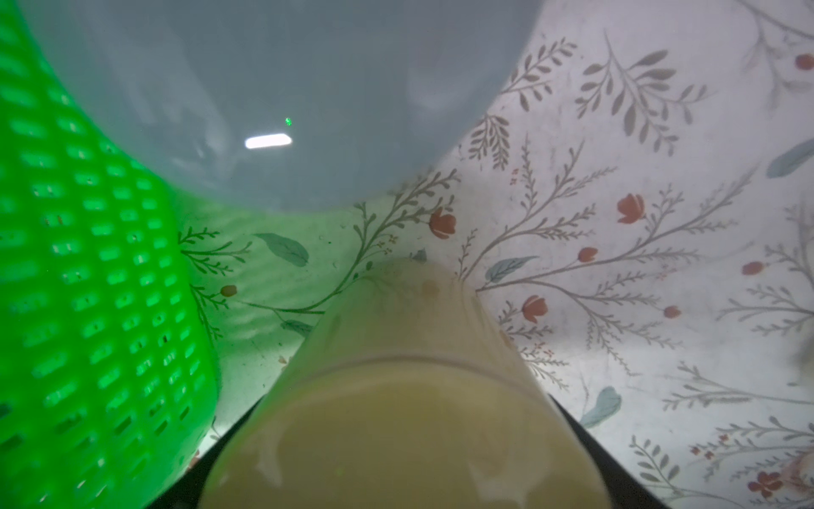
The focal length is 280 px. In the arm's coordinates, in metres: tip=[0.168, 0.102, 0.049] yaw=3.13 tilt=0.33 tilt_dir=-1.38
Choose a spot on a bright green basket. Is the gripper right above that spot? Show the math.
Bright green basket: at (108, 373)
Where the gripper would land: (411, 346)
Gap right in the image: about -0.093 m
Gap up in the image: about 0.014 m (measured parallel to the ground, though from here the point appears below the landing spot)
Image right, in the arm's axes = (cos(yaw), sin(yaw)) = (cos(3.13), sin(3.13)) = (-1.000, 0.012)
Image up, in the arm's axes = (-sin(yaw), cos(yaw)) = (-0.012, -1.000)
Move = gap right * image right + gap up * image up = -0.093 * (-1.000, 0.012) + 0.014 * (-0.012, -1.000) = (0.093, -0.015) m
Goal = tip + move = (0.168, 0.102) + (0.093, -0.015) = (0.261, 0.087) m
Distance to move = sqrt(0.093^2 + (-0.015)^2) = 0.094 m
Lined up (within 0.02 m)? 0.094 >= 0.02, so no
